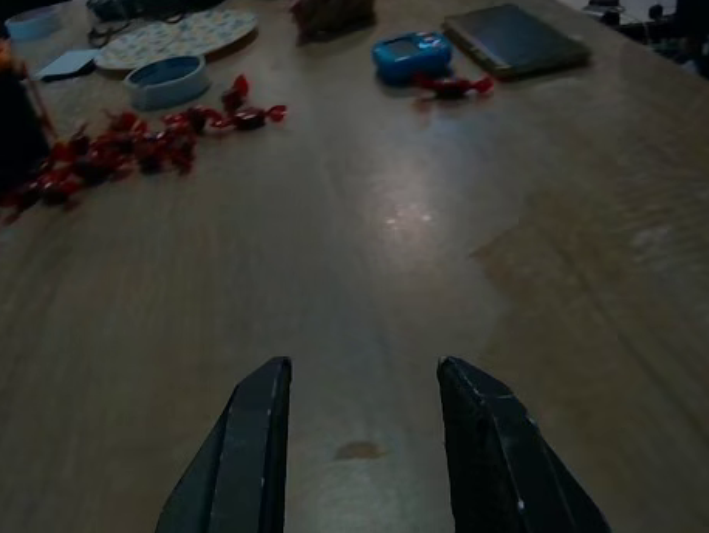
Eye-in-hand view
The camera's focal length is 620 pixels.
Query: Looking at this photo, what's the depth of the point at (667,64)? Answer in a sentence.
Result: The camera is separated from the point at (667,64) by 455 mm.
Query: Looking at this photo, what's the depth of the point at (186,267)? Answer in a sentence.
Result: The camera is separated from the point at (186,267) by 341 mm.
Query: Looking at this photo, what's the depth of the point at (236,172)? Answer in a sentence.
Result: The camera is separated from the point at (236,172) by 427 mm.
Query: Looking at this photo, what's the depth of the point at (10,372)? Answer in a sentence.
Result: The camera is separated from the point at (10,372) by 292 mm.
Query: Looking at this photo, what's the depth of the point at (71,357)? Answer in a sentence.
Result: The camera is separated from the point at (71,357) by 293 mm.
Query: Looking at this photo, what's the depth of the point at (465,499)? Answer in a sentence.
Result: The camera is separated from the point at (465,499) by 97 mm.
